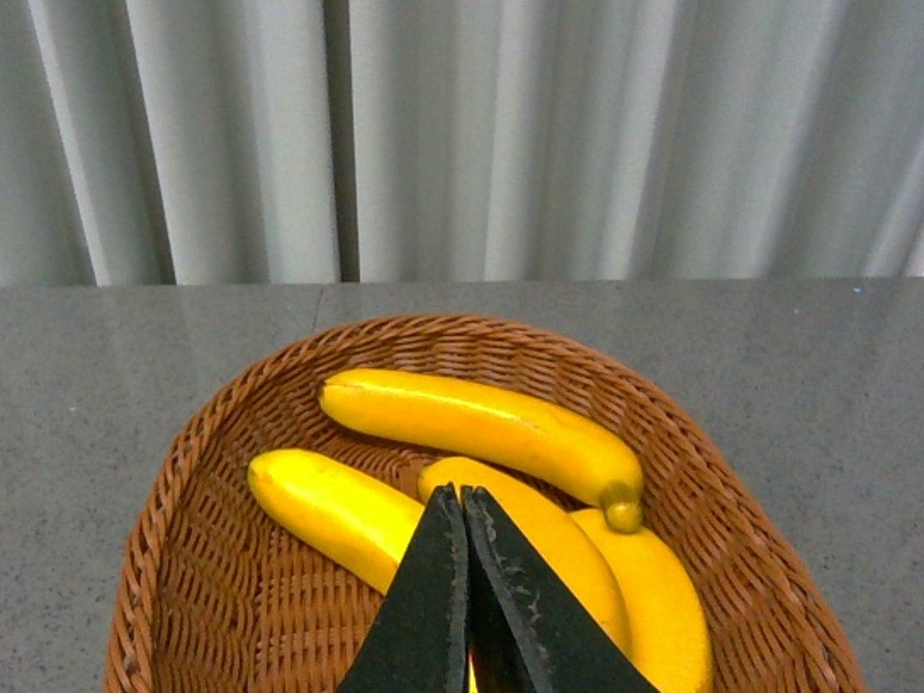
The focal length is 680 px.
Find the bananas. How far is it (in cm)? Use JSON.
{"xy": [473, 422], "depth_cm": 37.0}
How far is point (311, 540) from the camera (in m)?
0.319
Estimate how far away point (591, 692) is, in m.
0.061
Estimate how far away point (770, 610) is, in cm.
25.2
